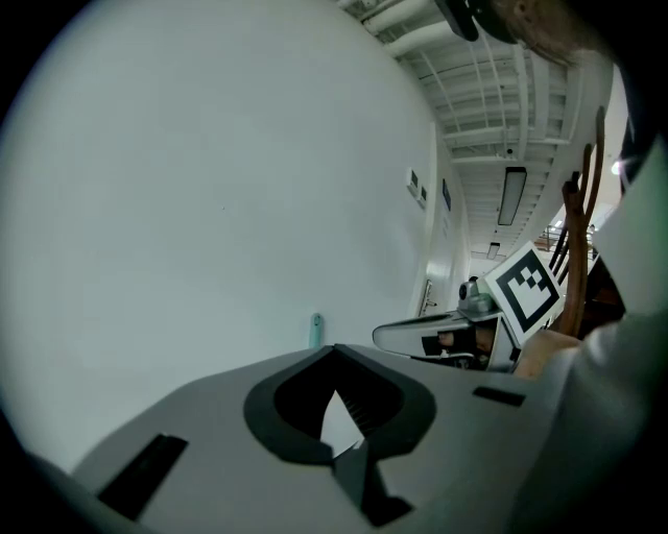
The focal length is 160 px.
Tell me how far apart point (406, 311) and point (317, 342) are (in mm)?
524

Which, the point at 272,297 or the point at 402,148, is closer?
the point at 272,297

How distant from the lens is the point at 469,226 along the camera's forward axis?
286.6 cm

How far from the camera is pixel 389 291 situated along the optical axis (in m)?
0.526

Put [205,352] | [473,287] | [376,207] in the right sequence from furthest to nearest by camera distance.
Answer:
[376,207]
[205,352]
[473,287]

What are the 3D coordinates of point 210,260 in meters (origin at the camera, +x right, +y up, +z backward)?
(-0.168, 0.009, -0.179)

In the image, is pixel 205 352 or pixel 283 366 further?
pixel 205 352

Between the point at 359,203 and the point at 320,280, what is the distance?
20.6cm

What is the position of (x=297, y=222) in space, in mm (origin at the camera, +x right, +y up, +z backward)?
(-64, 76, -263)

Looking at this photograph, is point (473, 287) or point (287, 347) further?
point (287, 347)

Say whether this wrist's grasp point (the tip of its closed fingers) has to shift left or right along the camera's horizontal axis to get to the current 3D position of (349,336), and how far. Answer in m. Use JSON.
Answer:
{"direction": "right", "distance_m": 0.030}

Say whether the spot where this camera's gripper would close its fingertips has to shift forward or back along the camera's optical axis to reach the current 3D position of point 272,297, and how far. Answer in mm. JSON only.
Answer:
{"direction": "forward", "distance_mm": 140}

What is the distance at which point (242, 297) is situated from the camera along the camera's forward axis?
216 millimetres

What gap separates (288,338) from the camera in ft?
0.915

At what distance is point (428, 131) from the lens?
2.309 ft

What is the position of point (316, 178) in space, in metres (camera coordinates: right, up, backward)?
(-0.035, 0.167, -0.275)

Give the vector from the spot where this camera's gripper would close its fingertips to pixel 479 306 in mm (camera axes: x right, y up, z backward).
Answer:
(131, 15, -7)

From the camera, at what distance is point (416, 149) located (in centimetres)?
58.0

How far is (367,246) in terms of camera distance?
0.405 meters

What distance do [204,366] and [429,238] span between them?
907 mm

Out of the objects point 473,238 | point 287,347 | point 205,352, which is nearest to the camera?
point 205,352

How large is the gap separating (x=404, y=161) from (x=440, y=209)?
58.5 cm

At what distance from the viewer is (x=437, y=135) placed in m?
0.830

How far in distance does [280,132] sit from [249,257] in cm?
21.5

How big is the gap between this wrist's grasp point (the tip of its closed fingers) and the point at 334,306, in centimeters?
24.5

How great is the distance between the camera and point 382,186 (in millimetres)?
421

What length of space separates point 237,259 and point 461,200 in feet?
8.422
